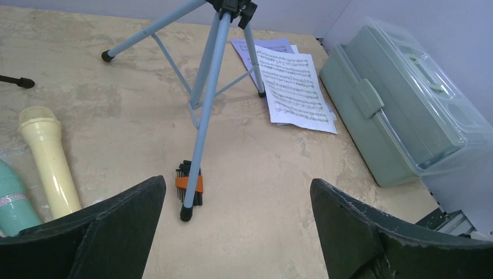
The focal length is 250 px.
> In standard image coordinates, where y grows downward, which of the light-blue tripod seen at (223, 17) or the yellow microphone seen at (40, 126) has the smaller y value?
The light-blue tripod
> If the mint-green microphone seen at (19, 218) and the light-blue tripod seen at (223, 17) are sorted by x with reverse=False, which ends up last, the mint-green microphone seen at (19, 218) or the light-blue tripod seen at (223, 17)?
The light-blue tripod
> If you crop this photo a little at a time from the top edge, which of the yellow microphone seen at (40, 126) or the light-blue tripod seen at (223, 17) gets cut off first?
The light-blue tripod
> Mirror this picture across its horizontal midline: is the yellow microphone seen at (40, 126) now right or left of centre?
Left
